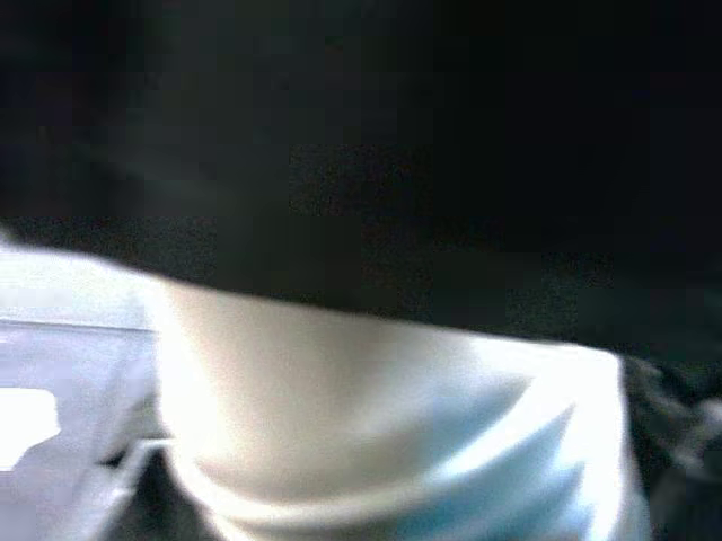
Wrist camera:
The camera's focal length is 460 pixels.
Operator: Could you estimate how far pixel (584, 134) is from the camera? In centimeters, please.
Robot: In this image, the depth of pixel (584, 134) is roughly 6.5 cm.
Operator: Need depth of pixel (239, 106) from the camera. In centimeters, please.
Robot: The range from the camera to pixel (239, 106) is 6.8 cm.
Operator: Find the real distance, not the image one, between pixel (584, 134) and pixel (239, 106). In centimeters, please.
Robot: The distance of pixel (584, 134) from pixel (239, 106) is about 5.0 cm.
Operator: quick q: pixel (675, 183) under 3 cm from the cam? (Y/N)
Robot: N
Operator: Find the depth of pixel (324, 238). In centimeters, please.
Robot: Measured from the camera, pixel (324, 238) is 7.8 cm away.
